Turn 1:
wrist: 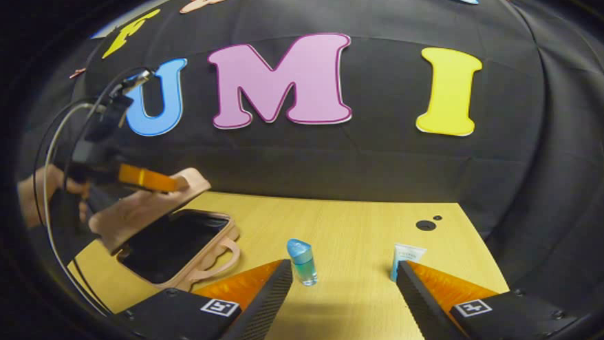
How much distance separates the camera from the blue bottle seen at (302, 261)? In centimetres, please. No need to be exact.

Roughly 28 centimeters.

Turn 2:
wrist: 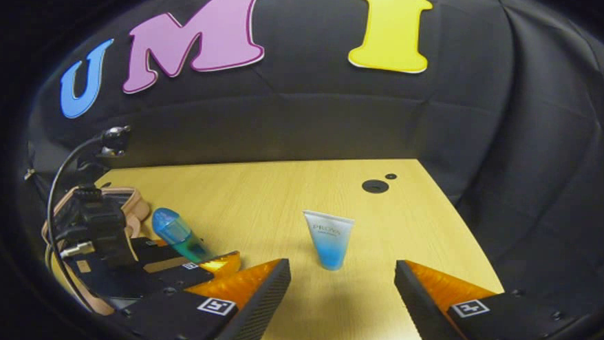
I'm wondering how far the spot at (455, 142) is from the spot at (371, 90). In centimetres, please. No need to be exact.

Roughly 28 centimeters.

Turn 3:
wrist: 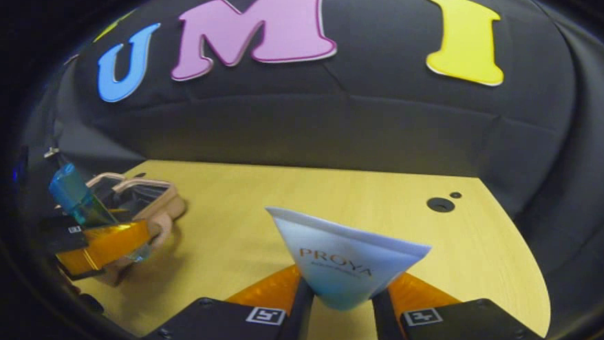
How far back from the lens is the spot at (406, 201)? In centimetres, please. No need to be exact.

Roughly 32 centimeters.

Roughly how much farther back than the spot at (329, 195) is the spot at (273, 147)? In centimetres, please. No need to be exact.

Roughly 11 centimeters.

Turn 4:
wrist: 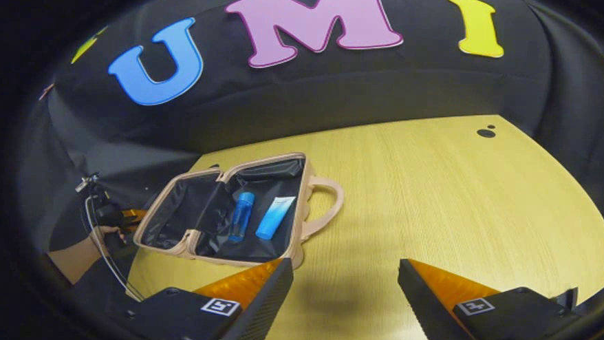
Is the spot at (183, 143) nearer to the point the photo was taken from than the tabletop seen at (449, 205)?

No.

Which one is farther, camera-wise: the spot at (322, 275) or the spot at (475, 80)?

The spot at (475, 80).

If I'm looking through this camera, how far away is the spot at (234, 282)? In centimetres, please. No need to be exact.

Roughly 10 centimeters.

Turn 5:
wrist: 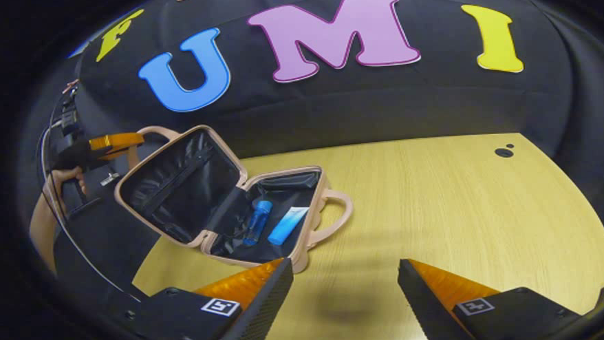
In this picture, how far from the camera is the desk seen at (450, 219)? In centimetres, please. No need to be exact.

Roughly 30 centimeters.

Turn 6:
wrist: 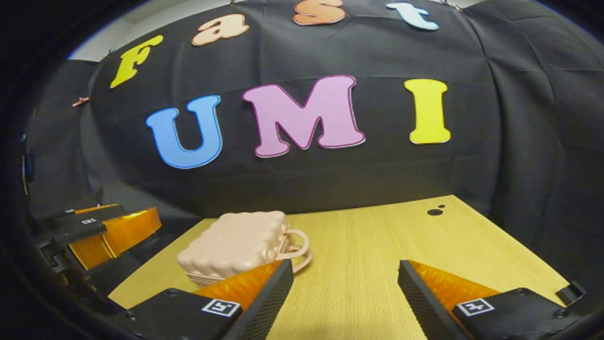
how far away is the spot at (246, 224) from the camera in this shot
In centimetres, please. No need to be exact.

Roughly 52 centimeters.

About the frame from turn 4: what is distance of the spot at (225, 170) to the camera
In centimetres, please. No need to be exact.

Roughly 62 centimeters.

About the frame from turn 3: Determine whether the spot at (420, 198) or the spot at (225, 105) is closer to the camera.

The spot at (420, 198).

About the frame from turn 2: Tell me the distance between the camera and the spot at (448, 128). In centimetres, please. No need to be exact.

Roughly 41 centimeters.

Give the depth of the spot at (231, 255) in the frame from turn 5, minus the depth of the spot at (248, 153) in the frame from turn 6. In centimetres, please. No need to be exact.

-30 centimeters.

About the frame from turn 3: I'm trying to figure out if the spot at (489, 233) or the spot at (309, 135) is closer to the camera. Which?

The spot at (489, 233).

